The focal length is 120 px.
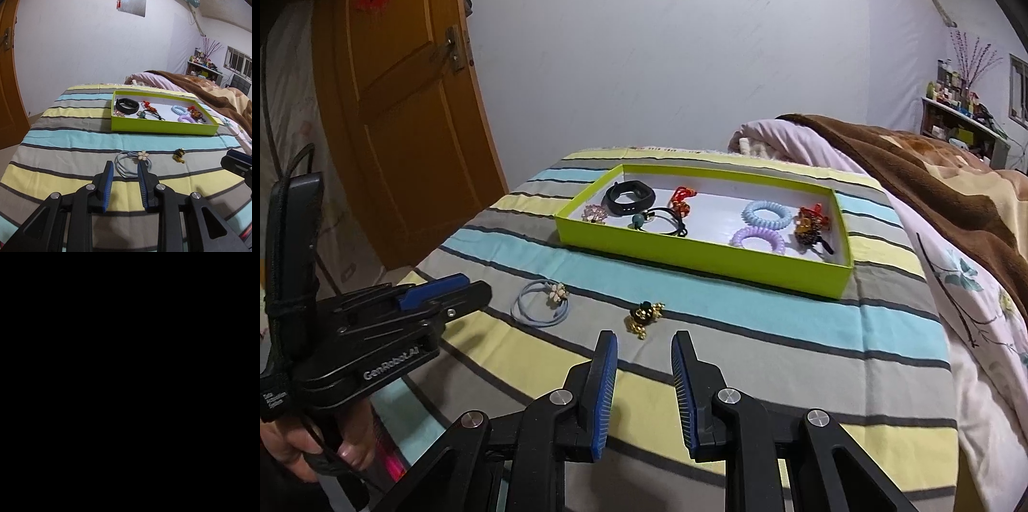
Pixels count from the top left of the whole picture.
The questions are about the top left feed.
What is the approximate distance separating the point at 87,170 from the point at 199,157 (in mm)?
209

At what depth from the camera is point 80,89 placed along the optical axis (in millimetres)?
427

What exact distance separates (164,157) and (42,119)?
0.958ft

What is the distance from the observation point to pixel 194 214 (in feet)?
0.15

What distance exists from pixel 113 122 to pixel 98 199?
169mm

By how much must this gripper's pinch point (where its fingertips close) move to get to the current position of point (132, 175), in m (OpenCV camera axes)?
(0.011, 0.029, 0.036)

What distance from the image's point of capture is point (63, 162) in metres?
0.17

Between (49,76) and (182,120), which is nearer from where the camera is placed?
(182,120)

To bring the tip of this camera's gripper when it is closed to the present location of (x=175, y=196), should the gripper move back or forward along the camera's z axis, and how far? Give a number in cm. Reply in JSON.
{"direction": "back", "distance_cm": 6.5}

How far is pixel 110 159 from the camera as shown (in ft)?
0.60

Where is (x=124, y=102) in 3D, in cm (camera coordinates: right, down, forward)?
(-0.3, -6.5, 33.3)

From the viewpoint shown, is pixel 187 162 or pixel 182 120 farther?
pixel 182 120

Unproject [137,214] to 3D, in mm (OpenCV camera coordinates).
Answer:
(15, 107, 116)

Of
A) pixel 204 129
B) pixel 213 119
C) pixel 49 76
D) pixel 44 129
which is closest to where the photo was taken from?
pixel 44 129

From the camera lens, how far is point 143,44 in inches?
50.26

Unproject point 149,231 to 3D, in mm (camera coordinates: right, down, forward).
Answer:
(28, 122, 96)

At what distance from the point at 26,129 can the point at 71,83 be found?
2.131 feet

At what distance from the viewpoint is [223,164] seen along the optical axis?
10.9 cm

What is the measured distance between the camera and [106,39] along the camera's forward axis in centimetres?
103.3

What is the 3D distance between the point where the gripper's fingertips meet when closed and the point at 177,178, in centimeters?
9.8

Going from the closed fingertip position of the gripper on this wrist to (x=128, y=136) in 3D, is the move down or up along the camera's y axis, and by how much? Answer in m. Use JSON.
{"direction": "up", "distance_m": 0.023}

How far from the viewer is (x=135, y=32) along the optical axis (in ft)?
3.69

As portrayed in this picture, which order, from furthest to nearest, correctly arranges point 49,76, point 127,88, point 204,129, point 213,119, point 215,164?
point 49,76, point 127,88, point 213,119, point 204,129, point 215,164

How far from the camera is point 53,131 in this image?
0.720ft

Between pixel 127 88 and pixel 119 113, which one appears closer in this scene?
pixel 119 113

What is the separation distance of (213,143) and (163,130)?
0.14 metres

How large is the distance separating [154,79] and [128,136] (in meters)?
0.57
